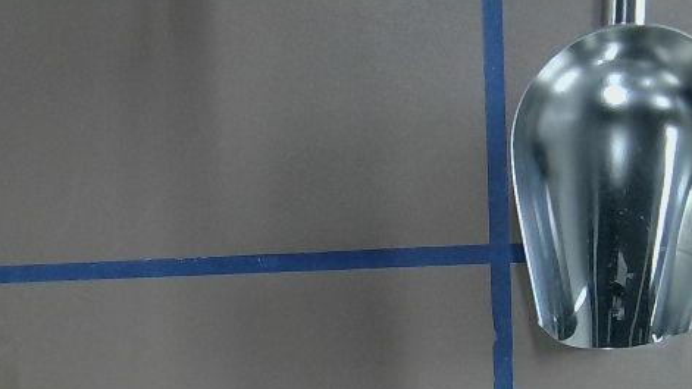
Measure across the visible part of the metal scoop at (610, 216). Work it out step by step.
Real size ≈ 17.2 cm
Opposite edges: (590, 347), (644, 9)
Apparent size = √((644 - 590)² + (347 - 9)²) = 342 px
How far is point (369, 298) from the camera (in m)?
0.360
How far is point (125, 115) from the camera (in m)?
0.379
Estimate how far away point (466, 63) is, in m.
0.353
